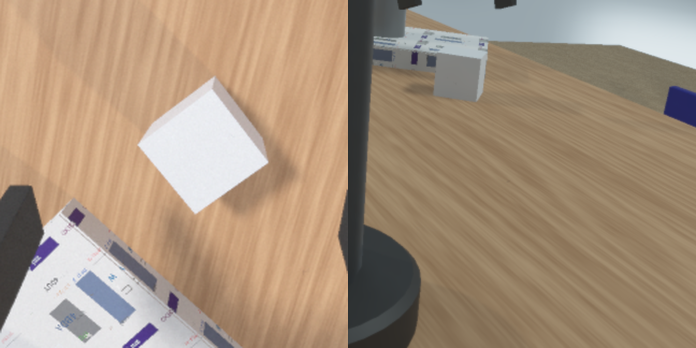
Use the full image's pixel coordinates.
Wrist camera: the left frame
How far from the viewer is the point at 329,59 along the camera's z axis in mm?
213

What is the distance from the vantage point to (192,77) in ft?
0.732

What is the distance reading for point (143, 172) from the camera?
0.793 ft

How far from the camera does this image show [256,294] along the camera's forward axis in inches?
10.13

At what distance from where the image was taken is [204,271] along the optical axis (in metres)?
0.256

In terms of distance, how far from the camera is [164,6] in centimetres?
21.4

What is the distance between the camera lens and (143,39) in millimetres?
220

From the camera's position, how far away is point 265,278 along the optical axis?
0.254 metres

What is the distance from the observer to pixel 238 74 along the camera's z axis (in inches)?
8.66
